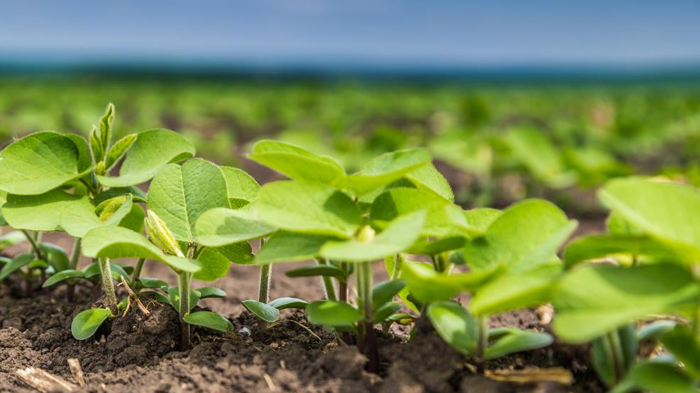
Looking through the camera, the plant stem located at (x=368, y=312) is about 355 mm away.
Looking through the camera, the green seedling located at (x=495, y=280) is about 327 mm away.
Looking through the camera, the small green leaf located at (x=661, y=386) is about 308 mm away.
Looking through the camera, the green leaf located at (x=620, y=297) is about 303 mm away.
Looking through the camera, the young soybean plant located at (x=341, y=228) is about 345 mm away.
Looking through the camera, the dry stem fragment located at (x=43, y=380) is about 377 mm away.
